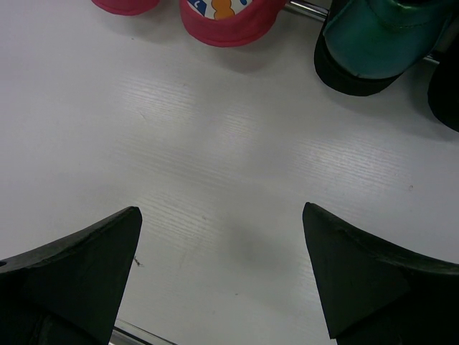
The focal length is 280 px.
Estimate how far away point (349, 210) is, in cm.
27.8
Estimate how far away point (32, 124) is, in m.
0.330
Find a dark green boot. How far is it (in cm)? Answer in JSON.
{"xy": [374, 43], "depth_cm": 17.2}
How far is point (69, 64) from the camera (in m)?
0.321
